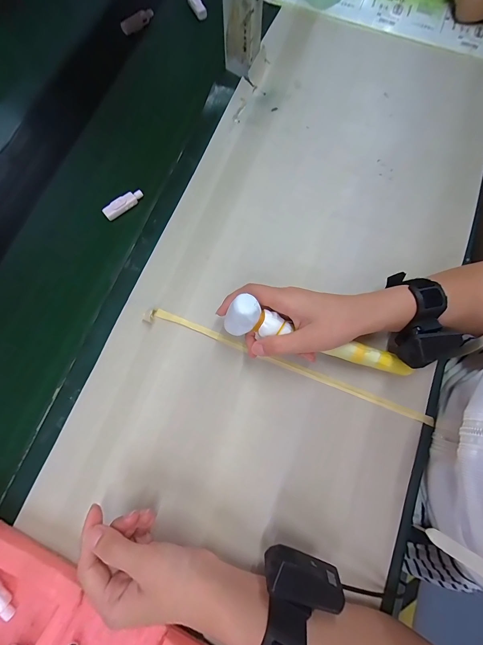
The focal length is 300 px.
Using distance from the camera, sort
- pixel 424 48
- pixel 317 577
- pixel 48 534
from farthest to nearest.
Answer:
pixel 424 48 → pixel 48 534 → pixel 317 577

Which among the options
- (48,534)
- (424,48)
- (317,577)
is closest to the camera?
(317,577)

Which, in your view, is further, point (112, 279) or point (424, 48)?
point (424, 48)

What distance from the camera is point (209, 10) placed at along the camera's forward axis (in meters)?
0.480

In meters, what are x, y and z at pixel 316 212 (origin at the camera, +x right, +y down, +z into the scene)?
(0.102, -0.151, 0.407)

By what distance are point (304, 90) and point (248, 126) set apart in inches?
4.36

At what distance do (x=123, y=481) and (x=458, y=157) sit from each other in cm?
64.0

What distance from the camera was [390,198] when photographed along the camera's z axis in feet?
1.359

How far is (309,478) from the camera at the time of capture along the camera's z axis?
0.320m

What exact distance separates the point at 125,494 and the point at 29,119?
0.537 m

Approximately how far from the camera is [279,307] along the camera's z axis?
29.9cm

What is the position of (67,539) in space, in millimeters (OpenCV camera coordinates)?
(-177, 221, 303)

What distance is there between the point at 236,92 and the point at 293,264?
26.3 cm

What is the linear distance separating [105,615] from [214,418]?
17.3 centimetres

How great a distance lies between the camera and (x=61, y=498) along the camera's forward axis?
31.0 cm

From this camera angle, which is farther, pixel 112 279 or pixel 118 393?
pixel 112 279

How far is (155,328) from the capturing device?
0.352 metres

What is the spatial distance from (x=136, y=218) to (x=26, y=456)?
0.310 m

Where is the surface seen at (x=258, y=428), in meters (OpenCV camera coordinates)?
(0.019, 0.117, 0.327)

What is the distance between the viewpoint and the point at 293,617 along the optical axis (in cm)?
24.5

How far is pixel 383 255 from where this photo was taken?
15.51 inches

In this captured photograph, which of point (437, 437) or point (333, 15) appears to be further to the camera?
point (333, 15)

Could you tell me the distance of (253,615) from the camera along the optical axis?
0.792 ft
